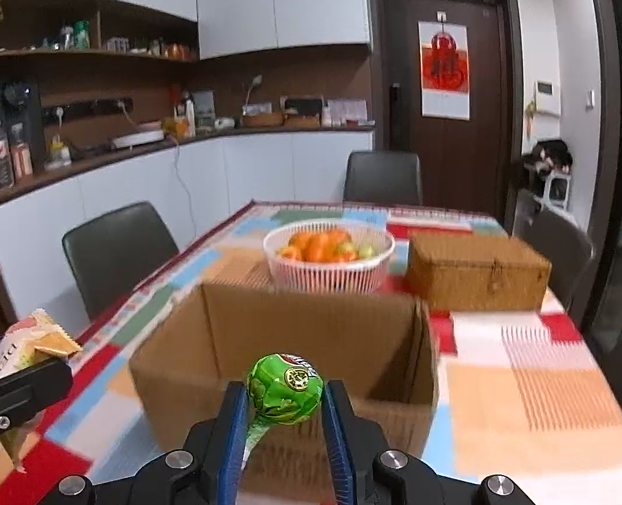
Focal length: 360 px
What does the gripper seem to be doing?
Moving a lollipop over a cardboard box

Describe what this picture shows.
A gripper holds a wrapped lollipop by an open cardboard box on a dining table, with a fruit basket, a woven box, chairs and a kitchen counter beyond.

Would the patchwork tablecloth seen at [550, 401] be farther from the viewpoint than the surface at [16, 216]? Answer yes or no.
no

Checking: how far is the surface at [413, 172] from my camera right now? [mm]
approx. 1738 mm

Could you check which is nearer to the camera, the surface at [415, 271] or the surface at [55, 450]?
the surface at [55, 450]

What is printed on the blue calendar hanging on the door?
The hanging sheet is red and white, not blue.

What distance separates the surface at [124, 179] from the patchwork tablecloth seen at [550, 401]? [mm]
approx. 1484 mm

